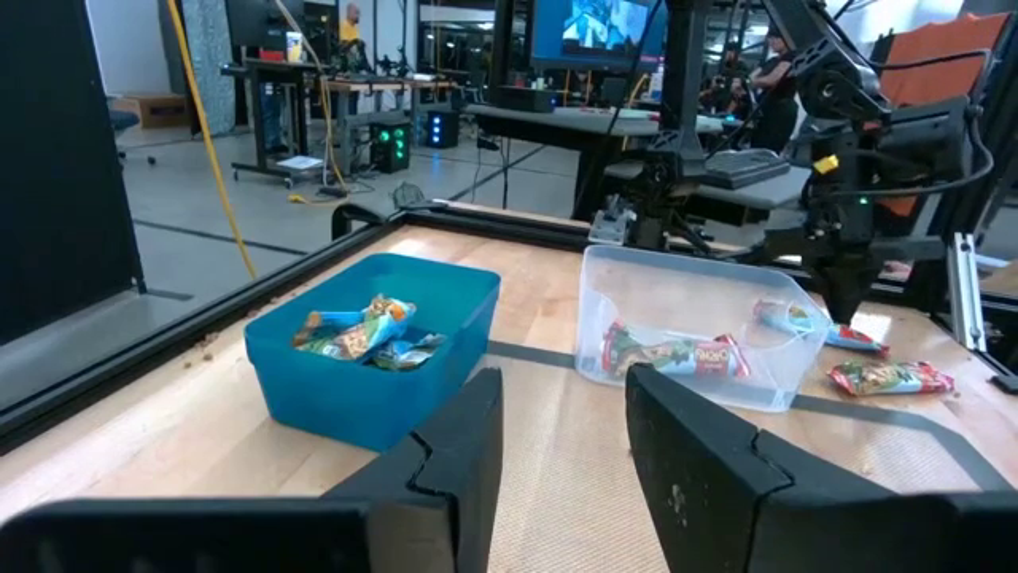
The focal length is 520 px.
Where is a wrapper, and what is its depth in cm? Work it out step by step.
Location: (684, 357)
Edge pixels: (603, 348), (748, 366)
Span in pixels = √((748 − 603)² + (366 − 348)²) = 146 px
True span ≈ 11.4 cm
Distance = focal length × true span ÷ span in pixels = 520 × 11.4 ÷ 146 = 40.6 cm
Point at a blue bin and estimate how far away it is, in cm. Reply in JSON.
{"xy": [355, 403], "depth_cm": 31.4}
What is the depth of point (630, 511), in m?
0.304
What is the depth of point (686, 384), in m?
0.422
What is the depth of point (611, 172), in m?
1.060
